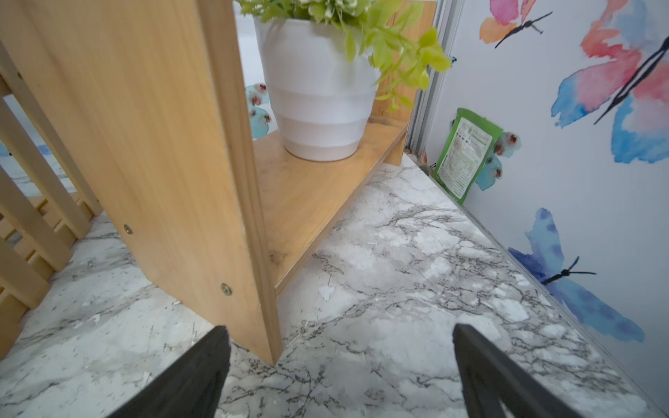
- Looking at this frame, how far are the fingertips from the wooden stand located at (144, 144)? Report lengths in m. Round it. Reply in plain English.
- The gap is 0.12 m.
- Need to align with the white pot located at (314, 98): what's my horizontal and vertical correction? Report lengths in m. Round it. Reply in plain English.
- Just 0.02 m left and 0.08 m up.
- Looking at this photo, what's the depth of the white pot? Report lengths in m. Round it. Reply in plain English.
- That's 0.21 m.
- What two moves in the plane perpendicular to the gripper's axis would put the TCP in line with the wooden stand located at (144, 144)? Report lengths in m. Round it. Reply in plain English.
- Shift 0.09 m left and 0.06 m up.
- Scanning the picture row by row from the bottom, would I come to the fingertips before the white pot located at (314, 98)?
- Yes.
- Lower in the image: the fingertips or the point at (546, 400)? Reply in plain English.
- The point at (546, 400) is lower in the image.
